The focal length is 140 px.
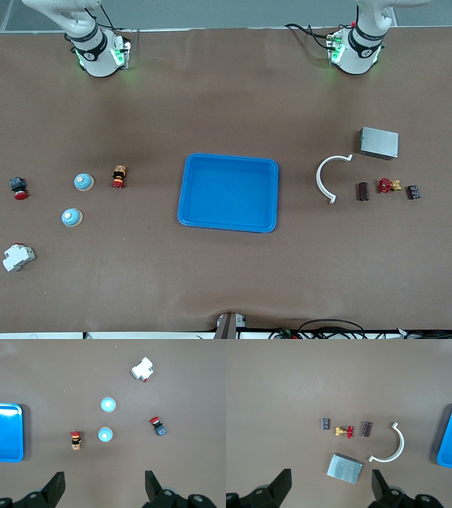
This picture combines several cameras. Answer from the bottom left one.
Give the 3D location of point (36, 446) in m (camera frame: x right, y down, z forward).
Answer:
(-0.358, 0.105, 0.631)

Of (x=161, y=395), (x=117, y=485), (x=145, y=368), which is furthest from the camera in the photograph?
(x=117, y=485)

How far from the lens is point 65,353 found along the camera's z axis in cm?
58.2

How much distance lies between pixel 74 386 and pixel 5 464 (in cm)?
50.3

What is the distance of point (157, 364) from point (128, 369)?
123mm

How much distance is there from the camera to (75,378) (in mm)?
592

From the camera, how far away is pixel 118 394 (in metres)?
0.59

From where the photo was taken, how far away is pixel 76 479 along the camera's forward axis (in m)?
0.64

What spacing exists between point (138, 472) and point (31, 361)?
0.69 m

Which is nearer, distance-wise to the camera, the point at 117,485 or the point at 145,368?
the point at 145,368

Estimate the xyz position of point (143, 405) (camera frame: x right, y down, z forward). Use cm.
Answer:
(12.9, -8.1, 59.2)

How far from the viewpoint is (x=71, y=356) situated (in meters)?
0.58

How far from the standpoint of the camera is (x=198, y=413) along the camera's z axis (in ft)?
1.92

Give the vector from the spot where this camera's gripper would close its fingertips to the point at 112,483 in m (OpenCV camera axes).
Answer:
(0.005, 0.216, 0.470)

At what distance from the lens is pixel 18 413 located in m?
0.61

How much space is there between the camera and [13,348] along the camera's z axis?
0.59 m

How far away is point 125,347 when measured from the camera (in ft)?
1.87

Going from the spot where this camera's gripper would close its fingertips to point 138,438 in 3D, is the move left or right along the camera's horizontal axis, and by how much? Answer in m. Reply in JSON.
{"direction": "right", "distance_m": 0.119}

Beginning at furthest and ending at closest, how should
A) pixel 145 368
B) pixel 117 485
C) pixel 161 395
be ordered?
1. pixel 117 485
2. pixel 161 395
3. pixel 145 368

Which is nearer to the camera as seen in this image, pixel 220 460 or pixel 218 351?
pixel 218 351

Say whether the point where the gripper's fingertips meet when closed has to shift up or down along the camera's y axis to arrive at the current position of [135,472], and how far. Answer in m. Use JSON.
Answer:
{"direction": "down", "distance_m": 0.160}

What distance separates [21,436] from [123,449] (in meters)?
0.46

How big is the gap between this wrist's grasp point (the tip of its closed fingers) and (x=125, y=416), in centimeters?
45.1

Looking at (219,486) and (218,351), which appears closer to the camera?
(218,351)

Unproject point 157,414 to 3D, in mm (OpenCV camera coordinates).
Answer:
(189, -43, 594)

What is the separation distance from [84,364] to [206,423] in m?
0.59

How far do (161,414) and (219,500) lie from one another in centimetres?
47.9
